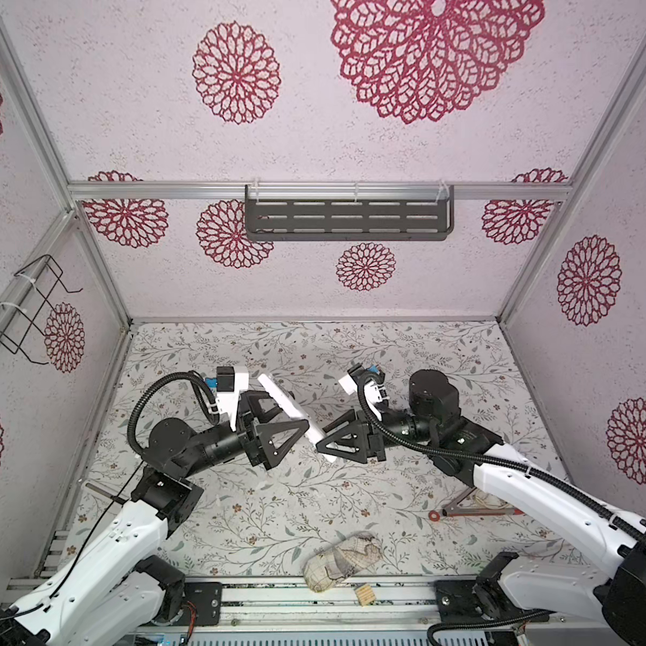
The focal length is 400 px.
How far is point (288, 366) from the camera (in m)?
1.124
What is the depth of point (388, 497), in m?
0.886
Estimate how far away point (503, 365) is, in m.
1.130
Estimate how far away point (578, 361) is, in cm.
96.8
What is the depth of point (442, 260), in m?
1.128
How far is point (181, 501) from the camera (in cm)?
56.7
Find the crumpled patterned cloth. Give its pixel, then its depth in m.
(352, 554), 0.778 m
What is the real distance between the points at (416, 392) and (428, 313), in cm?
76.1
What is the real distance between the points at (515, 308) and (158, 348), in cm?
107.6
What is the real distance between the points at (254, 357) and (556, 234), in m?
0.855
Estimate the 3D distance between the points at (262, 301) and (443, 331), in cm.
55.9
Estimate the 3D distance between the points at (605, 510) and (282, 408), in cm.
42.1
